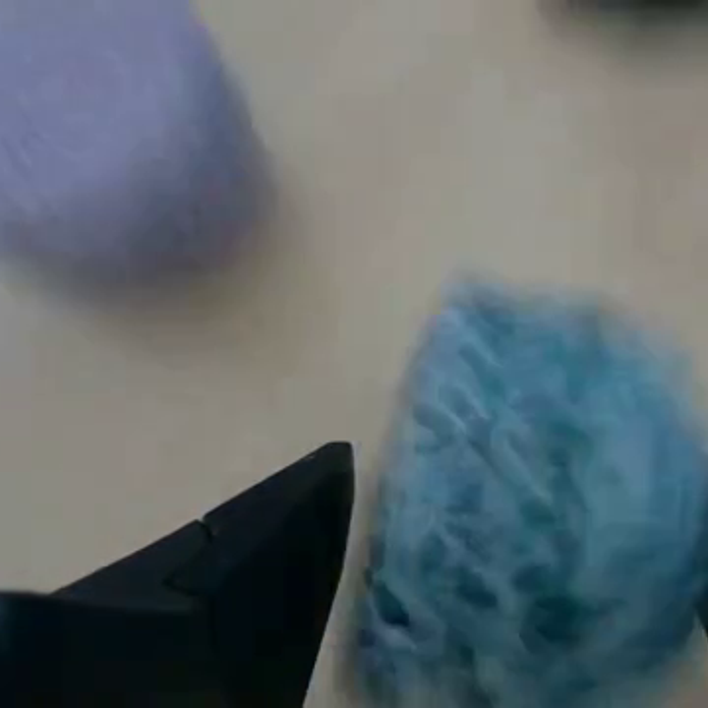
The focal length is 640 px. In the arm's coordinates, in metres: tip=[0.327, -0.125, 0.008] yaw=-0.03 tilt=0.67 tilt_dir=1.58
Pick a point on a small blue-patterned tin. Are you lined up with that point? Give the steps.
Small blue-patterned tin: pixel (539, 482)
Spot straight below the gripper: (505, 471)
Gap right in the picture ≈ 0.003 m
Gap up in the picture ≈ -0.005 m
Picture right, in the arm's axes = (cos(yaw), sin(yaw)) = (cos(-0.03), sin(-0.03)) = (1.000, -0.030)
Picture up, in the arm's axes = (-sin(yaw), cos(yaw)) = (0.030, 1.000)
Move = gap right × picture right + gap up × picture up = 0.003 × (1.000, -0.030) + (-0.005) × (0.030, 1.000) = (0.003, -0.005) m
New position = tip + move = (0.327, -0.125) + (0.003, -0.005) = (0.330, -0.130) m
Distance to move = √(0.003² + (-0.005)²) = 0.006 m
Lined up (within 0.02 m)? 0.006 < 0.02, so yes
